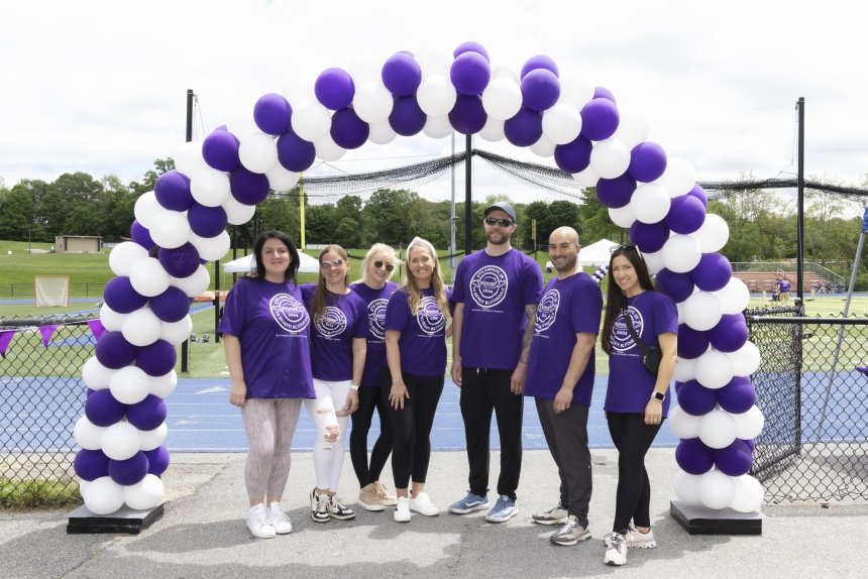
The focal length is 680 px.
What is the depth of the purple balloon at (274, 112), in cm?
407.8
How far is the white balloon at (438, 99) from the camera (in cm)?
403.5
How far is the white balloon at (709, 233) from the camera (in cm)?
409.0
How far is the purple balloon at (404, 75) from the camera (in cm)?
404.3
